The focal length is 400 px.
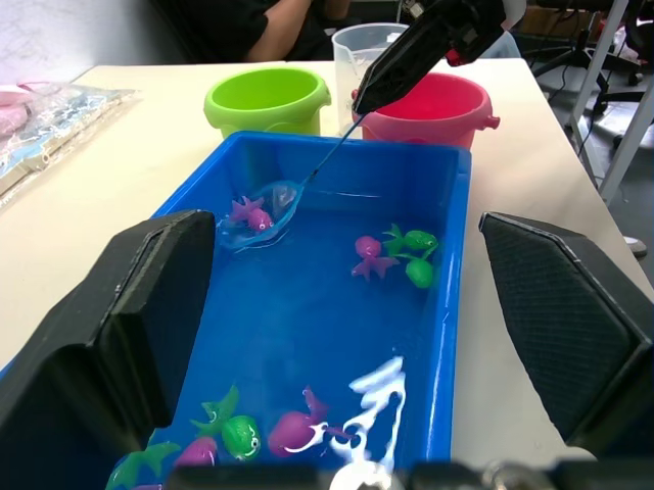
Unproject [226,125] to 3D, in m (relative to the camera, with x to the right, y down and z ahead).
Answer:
(-0.083, -0.101, 0.338)

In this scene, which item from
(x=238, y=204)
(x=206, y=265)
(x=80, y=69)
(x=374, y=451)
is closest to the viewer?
(x=206, y=265)

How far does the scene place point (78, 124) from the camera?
0.520 metres

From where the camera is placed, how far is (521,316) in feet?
0.269

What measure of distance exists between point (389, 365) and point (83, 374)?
0.189 meters

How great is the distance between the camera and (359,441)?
192 mm

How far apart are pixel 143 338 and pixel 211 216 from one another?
0.040 m

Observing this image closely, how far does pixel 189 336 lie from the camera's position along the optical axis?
7.8 cm

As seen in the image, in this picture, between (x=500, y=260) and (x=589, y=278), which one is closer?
(x=589, y=278)

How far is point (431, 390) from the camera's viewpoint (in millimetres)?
131

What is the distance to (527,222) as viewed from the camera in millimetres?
86

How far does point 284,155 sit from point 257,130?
3.5cm

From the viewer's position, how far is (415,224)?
11.95 inches

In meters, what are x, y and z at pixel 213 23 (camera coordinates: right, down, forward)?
(-0.233, -0.461, 0.831)

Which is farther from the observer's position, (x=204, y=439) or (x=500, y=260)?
(x=204, y=439)

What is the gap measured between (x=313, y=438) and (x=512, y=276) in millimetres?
145

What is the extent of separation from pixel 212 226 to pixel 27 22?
2.512 ft

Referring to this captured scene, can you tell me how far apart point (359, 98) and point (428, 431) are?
222 millimetres

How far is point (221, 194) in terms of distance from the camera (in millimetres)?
307

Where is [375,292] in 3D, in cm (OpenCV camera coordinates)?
(3.3, 3.0, 26.6)

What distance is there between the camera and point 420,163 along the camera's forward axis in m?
0.276

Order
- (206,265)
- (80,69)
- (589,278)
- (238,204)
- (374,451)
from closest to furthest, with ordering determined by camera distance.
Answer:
(589,278) → (206,265) → (374,451) → (238,204) → (80,69)

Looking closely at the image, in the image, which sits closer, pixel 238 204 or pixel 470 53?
pixel 470 53
